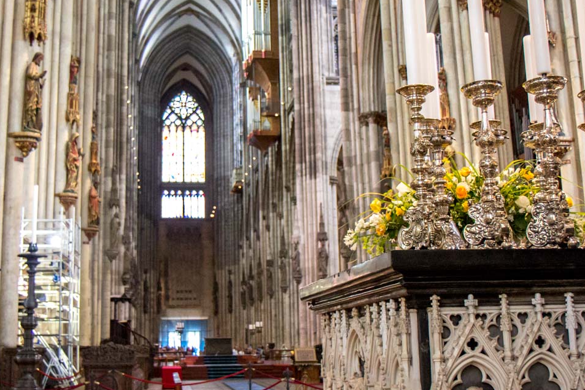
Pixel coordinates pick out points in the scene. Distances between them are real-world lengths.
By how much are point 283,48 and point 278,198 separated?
21.2 ft

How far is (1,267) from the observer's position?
9955mm

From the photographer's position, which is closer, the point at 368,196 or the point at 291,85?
the point at 368,196

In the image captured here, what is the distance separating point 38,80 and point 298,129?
1620cm

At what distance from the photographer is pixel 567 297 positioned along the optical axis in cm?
290

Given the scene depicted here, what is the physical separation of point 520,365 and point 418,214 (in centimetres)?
71

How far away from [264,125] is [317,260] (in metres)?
8.54

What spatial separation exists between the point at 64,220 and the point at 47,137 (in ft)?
5.99

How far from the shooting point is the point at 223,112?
47.1m

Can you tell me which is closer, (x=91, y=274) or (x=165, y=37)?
(x=91, y=274)

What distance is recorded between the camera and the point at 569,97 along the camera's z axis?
28.9 feet

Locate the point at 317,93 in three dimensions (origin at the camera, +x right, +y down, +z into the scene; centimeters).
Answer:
(78, -326, 2588)

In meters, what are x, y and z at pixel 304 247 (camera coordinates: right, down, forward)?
(0.38, 1.67, 25.65)

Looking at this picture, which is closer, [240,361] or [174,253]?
[240,361]

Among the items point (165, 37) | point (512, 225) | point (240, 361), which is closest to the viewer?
point (512, 225)

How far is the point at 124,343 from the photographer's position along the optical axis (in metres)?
17.7

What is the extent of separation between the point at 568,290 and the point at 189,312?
151ft

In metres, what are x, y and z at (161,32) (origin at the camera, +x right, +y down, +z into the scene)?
(-7.40, -9.12, 44.70)

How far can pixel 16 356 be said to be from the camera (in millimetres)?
8286

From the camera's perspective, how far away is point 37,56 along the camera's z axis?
1051 centimetres

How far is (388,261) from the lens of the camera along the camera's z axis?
2.77 m

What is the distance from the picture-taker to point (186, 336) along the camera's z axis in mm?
47928

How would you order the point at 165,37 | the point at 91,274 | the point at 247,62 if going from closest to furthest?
1. the point at 91,274
2. the point at 247,62
3. the point at 165,37
